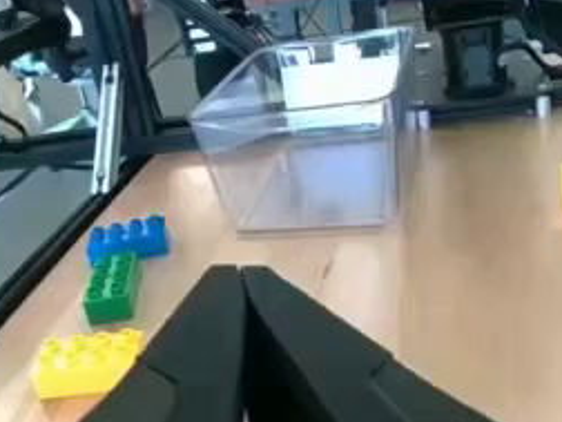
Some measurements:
What distance is the point at column 440, row 313 from the camera at? In inches, please. A rough figure will do. Answer in a sentence. Answer: I'd say 17 in.
What's the distance between the point at column 478, row 340 and the point at column 264, row 135? In inches, please. A rough figure will do. Tell me briefly. Answer: About 8 in, straight-line.
Guess how far the point at column 264, row 135 is from the lens. In inches, please. A rough figure will do. Tell me briefly. Answer: Roughly 21 in.
Determine the distance from the point at column 219, row 365 to the point at column 424, row 202. In inches, please. A rough figure will do. Answer in a sentence. Answer: My estimate is 20 in.
Give an estimate of the distance between the point at column 440, row 313 and the point at column 257, row 92. In inches, please. A rough figure will do. Tell me briefly. Answer: Estimated: 14 in.
What's the extra depth of the point at column 391, row 295 beyond the point at column 219, row 365? In inches, please. A rough figure will do. Tell me briefly. Answer: Something like 15 in.
please estimate depth for the point at column 257, row 92
In inches, please. A rough figure will do. Tell me briefly. Answer: 28 in from the camera.
